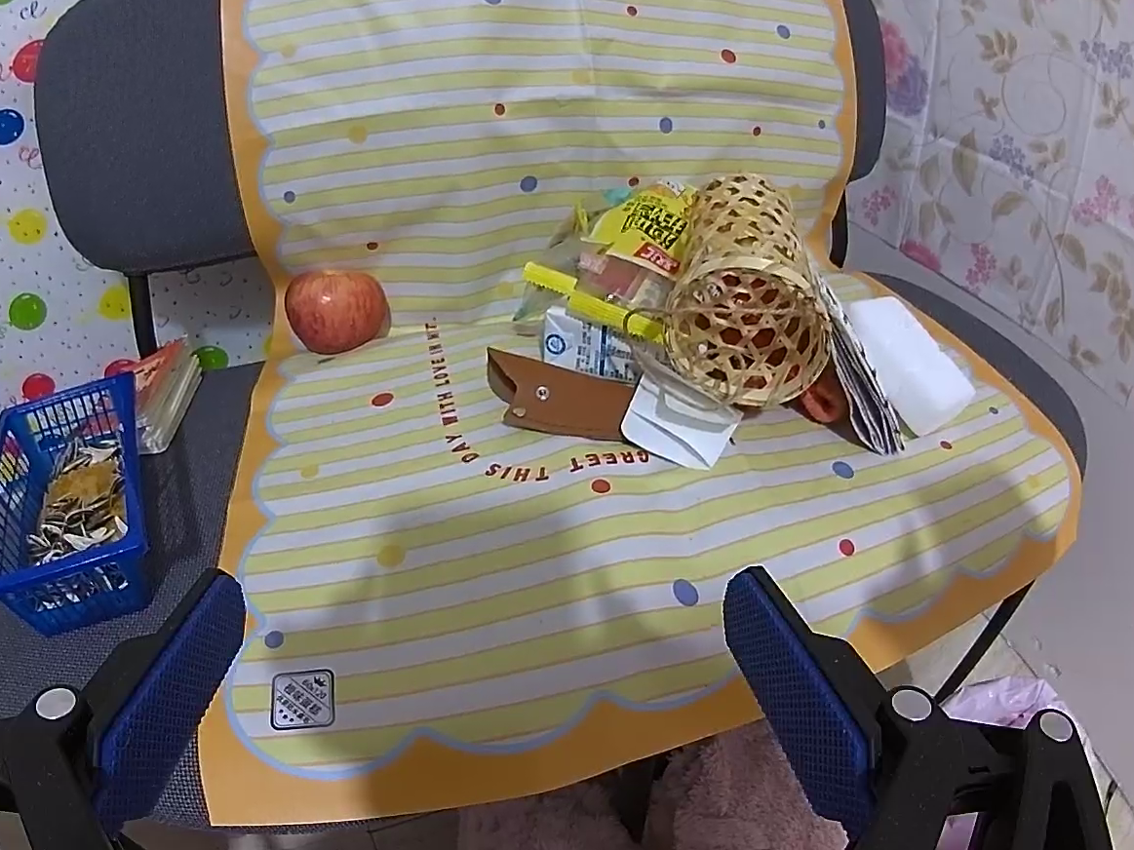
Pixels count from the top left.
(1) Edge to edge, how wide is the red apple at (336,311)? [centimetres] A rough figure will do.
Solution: 8cm.
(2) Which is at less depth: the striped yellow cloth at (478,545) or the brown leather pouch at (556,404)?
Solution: The striped yellow cloth.
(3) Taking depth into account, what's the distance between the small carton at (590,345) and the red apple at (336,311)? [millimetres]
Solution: 195mm.
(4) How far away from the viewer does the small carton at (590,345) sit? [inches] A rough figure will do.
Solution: 15in.
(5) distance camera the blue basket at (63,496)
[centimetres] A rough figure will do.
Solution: 30cm.
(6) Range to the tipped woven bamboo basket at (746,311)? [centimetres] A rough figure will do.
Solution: 28cm.
